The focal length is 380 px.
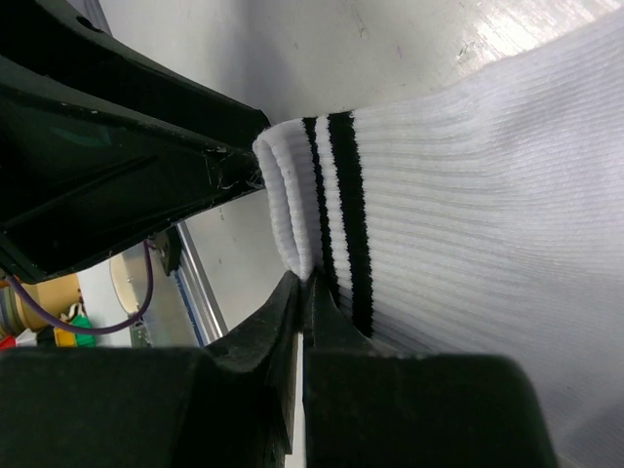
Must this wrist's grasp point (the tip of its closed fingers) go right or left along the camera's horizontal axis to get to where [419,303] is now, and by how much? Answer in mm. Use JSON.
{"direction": "right", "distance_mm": 33}

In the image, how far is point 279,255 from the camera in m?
0.18

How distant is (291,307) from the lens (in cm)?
10.6

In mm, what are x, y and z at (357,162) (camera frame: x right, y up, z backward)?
(11, 20, -112)

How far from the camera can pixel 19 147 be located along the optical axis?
0.377 feet

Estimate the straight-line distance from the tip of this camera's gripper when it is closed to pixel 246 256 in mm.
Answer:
82

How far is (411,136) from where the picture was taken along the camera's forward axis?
3.80 inches

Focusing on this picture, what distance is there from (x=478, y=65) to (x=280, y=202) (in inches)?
2.94

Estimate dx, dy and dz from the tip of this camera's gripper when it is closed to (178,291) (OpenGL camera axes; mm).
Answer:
(-138, -42, -240)

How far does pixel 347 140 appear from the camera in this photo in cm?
11.3

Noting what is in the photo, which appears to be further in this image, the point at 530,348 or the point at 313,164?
the point at 313,164

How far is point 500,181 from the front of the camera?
8.0 centimetres

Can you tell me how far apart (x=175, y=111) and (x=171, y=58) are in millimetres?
129

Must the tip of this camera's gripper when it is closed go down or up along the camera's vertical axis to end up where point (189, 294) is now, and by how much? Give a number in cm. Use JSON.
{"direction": "down", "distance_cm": 4.1}

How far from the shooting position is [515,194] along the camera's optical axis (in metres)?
0.08

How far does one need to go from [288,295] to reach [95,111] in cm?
7.8

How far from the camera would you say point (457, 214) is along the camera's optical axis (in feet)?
0.30

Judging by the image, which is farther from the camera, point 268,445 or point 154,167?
point 154,167

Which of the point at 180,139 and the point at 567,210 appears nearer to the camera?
the point at 567,210

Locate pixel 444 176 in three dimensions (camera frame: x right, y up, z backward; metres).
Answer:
(0.030, 0.013, -0.091)

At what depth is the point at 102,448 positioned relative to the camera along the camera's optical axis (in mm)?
29

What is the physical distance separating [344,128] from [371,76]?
0.63 inches

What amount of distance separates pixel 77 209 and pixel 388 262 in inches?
4.15

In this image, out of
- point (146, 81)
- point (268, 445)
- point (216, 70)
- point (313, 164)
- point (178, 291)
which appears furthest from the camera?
point (178, 291)

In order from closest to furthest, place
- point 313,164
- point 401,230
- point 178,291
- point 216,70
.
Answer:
point 401,230
point 313,164
point 216,70
point 178,291

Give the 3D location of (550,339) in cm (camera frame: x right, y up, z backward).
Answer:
(4.8, -2.3, -8.0)
